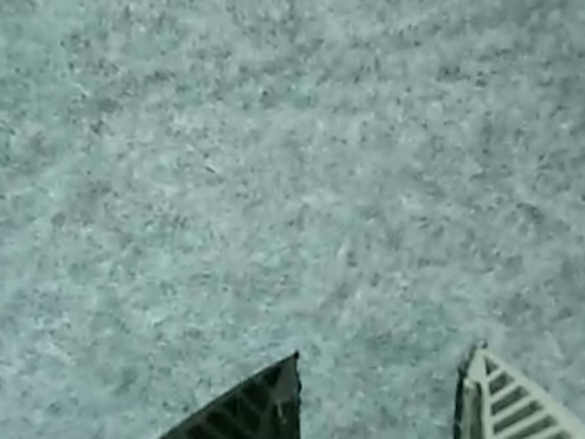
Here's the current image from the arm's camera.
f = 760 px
Pixel 322,198 to pixel 557,201, how far (millimeters)? Tell me briefly. Answer: The straight-line distance between pixel 322,198 and pixel 557,201 is 40 millimetres.
the depth at pixel 114,123 (millimeters)? Tell me briefly. Answer: The depth of pixel 114,123 is 142 millimetres.
Could you estimate how far pixel 322,198 is from the camera (millimeters)? Tell me briefly. Answer: Pixel 322,198 is at a depth of 132 millimetres.
is pixel 545,223 closer than 100 millimetres to the camera
(yes/no) Answer: No
Give me the range from the camera to pixel 29,317. In millimeters, please. Tell me briefly. Answer: The scene depth at pixel 29,317 is 140 millimetres.
